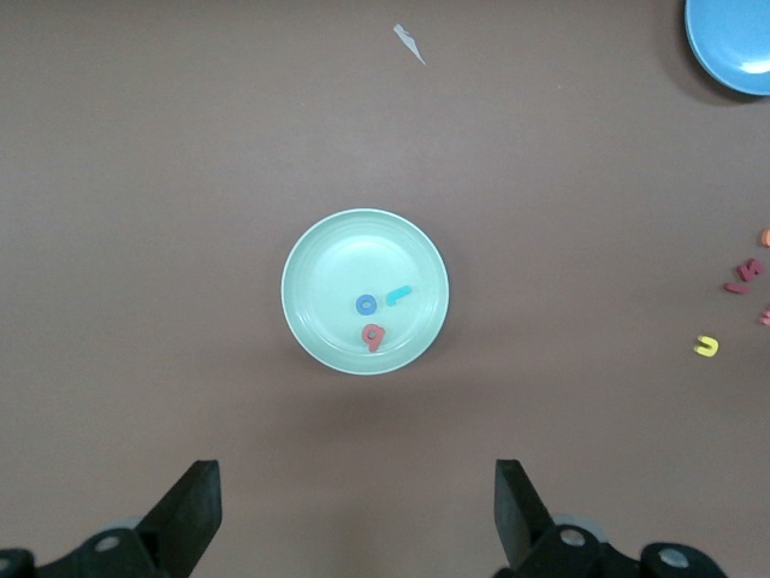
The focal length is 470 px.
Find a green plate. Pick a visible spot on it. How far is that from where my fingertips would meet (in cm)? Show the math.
Where the fingertips would meet: at (359, 470), depth: about 16.4 cm
Green plate: at (362, 270), depth: about 56.8 cm
Forward = object depth - fingertip depth = 56.8 - 16.4 = 40.4 cm
Right of the fingertips: about -2.1 cm
Down from the fingertips: about -9.1 cm
Total distance = sqrt(forward^2 + right^2 + down^2) = sqrt(40.4^2 + (-2.1)^2 + (-9.1)^2) = 41.5 cm
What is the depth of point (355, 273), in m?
0.568
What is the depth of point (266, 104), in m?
0.545
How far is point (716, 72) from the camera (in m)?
0.527
